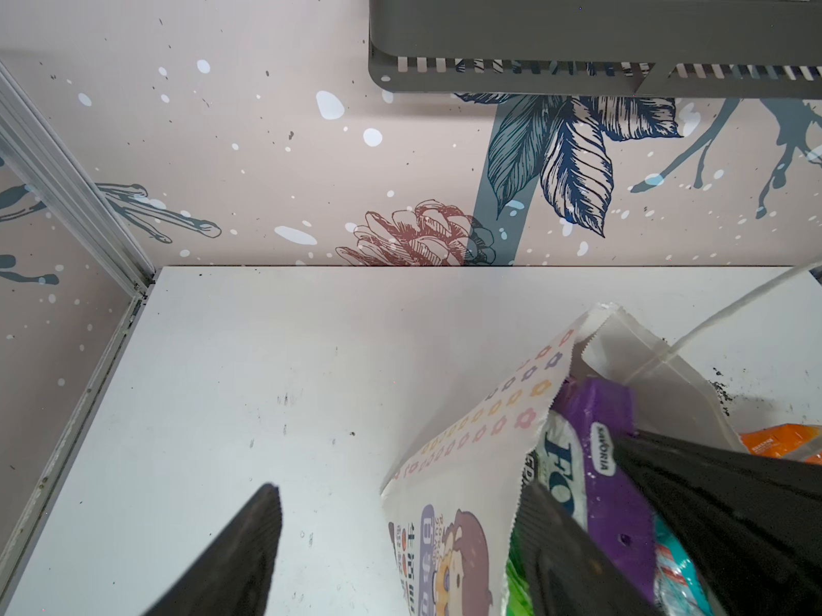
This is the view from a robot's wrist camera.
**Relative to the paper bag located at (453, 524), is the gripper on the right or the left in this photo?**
left

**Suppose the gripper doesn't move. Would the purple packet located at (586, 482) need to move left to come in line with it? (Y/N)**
Y

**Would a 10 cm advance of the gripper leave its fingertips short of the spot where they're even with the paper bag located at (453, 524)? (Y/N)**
N

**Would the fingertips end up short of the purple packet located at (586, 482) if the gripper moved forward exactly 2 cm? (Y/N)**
Y

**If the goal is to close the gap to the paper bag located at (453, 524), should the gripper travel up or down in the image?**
down

